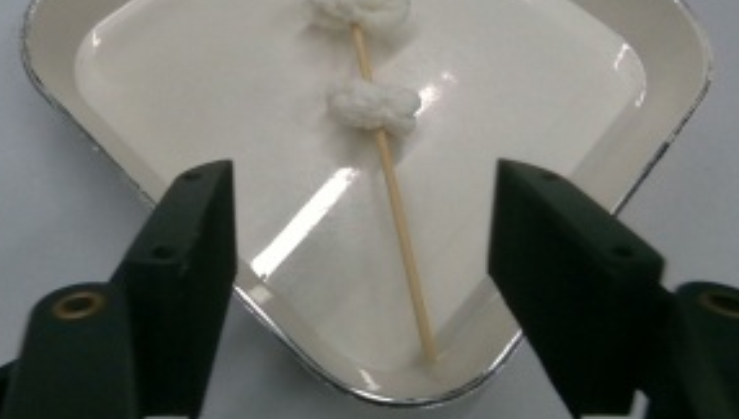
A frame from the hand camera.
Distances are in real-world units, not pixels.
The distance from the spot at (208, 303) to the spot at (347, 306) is 6.4cm.
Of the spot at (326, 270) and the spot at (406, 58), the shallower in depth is the spot at (326, 270).
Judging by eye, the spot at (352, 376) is 13.0cm from the camera.
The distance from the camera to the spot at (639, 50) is 18.0cm.
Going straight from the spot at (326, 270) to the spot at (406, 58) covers 7.0cm.
